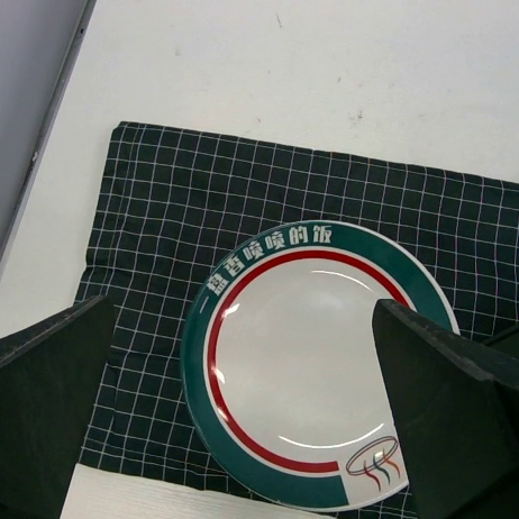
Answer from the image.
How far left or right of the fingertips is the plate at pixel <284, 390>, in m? 0.025 m to the right
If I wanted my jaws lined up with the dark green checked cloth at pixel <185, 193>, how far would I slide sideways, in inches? 2.4 in to the left
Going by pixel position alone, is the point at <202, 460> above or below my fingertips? below
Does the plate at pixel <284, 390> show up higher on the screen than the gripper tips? no
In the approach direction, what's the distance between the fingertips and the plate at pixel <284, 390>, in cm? 5.4 cm
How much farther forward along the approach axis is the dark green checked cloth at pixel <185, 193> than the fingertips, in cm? 20.6 cm
